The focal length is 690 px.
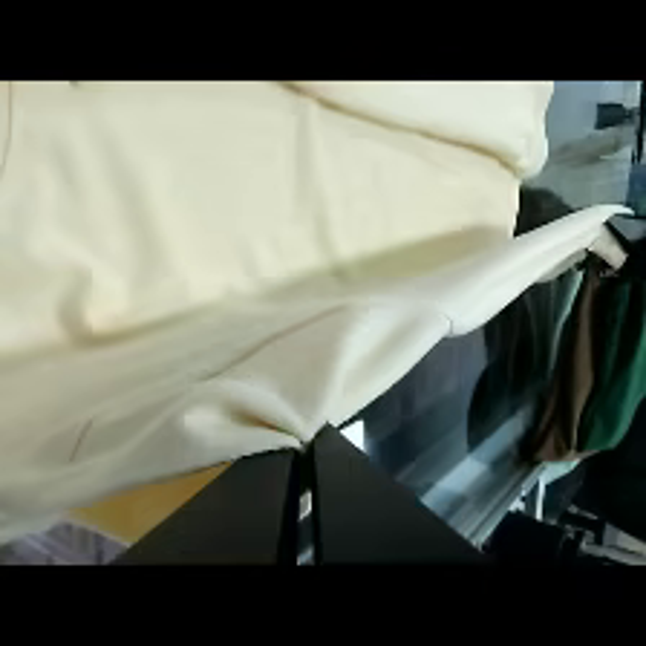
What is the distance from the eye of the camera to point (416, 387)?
2.123 ft

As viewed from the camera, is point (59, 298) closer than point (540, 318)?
Yes

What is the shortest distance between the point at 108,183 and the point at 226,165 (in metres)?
0.079

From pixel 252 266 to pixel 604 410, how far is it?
2.221 feet

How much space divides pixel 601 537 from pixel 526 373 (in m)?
1.243

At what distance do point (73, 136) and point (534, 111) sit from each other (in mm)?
521

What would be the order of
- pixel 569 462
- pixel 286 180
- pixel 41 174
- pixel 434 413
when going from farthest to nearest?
pixel 569 462 > pixel 434 413 > pixel 286 180 > pixel 41 174

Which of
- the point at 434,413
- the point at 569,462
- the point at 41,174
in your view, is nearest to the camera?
the point at 41,174

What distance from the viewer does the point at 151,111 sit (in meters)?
0.337

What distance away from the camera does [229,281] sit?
403mm

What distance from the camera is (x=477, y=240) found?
2.150 feet

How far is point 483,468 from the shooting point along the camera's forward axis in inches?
32.21

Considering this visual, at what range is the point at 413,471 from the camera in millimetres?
671

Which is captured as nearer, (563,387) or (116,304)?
(116,304)

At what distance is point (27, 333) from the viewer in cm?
30.7

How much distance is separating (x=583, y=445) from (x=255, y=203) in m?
0.712

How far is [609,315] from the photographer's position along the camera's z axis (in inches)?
34.09

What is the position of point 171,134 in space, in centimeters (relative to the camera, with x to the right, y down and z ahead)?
(-6.5, -10.1, 35.0)

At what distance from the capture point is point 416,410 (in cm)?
65.6

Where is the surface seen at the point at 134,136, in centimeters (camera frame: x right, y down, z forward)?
(-8.0, -9.5, 33.2)

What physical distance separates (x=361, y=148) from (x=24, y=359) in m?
0.281

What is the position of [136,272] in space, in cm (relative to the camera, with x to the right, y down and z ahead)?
(-8.3, -3.1, 35.0)
